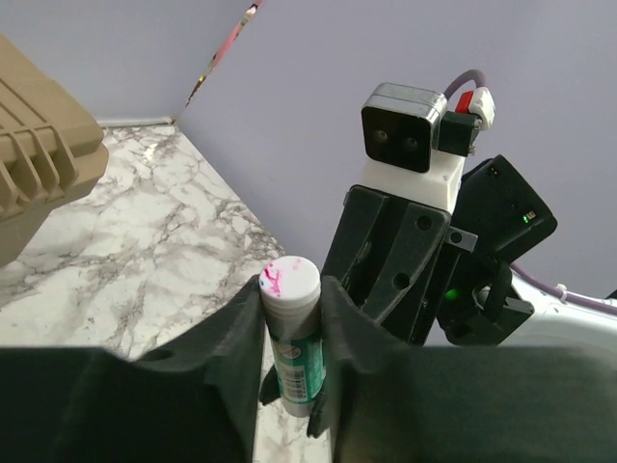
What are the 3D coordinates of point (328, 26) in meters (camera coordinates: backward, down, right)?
(-0.727, -0.406, 0.032)

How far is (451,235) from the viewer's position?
8.37 inches

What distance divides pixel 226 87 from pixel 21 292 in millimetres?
596

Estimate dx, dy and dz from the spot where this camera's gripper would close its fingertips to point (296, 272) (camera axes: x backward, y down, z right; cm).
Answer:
(2.5, -0.7, 0.2)

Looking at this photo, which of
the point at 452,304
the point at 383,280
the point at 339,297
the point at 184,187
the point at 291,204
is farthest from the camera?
the point at 291,204

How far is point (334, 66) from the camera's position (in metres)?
0.746

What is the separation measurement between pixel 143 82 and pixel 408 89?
0.655 metres

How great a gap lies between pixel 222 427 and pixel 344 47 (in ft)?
2.544

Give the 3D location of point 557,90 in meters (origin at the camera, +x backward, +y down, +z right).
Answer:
(-0.634, -0.248, 0.417)

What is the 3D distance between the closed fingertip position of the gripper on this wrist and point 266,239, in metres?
0.690

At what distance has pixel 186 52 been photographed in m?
0.733

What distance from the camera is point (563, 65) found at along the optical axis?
62.1cm

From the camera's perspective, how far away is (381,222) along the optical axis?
21.3 cm

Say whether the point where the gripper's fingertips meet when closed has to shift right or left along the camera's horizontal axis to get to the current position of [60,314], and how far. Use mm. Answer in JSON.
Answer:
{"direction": "left", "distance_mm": 278}

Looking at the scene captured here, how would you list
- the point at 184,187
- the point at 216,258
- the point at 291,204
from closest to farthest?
the point at 216,258 < the point at 184,187 < the point at 291,204

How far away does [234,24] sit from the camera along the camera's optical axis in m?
0.782

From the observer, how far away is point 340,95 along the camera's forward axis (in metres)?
0.758

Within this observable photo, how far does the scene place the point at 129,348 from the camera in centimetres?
45.7

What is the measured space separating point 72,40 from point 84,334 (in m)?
0.401

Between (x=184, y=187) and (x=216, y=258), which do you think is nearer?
(x=216, y=258)

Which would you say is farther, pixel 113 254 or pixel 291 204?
pixel 291 204

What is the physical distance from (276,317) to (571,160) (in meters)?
0.729

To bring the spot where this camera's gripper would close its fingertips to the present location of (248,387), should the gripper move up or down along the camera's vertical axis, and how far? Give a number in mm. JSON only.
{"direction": "down", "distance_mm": 21}

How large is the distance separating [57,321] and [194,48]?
57.2cm

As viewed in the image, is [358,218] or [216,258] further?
[216,258]

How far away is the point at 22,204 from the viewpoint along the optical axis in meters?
0.271

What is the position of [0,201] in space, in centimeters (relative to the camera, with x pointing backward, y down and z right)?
(-25.2, -2.4, -21.0)
